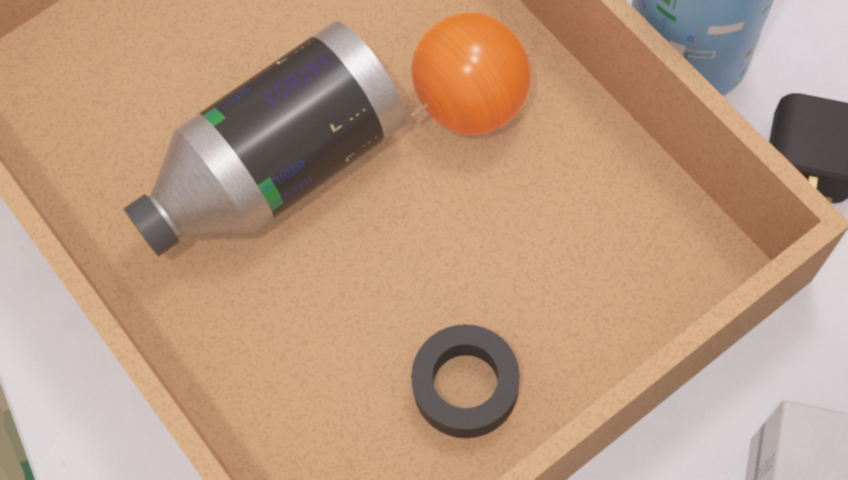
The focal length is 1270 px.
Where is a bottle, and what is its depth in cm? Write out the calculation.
Position in the image: (270, 141)
Edges: (140, 233), (380, 64)
Size in the image = √((380 − 140)² + (233 − 64)²) = 294 px
Actual size ≈ 14.5 cm
Depth = focal length × actual size / size in the image = 1270 × 14.5 / 294 = 62.6 cm
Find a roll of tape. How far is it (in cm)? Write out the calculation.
Position in the image: (450, 349)
Edges: (465, 324), (465, 438)
Size in the image = 438 − 324 = 114 px
Actual size ≈ 5.5 cm
Depth = focal length × actual size / size in the image = 1270 × 5.5 / 114 = 61.3 cm
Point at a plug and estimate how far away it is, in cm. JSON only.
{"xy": [814, 141], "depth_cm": 64.2}
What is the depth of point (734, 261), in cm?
65.2
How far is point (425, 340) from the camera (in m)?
0.643
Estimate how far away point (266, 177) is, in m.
0.621
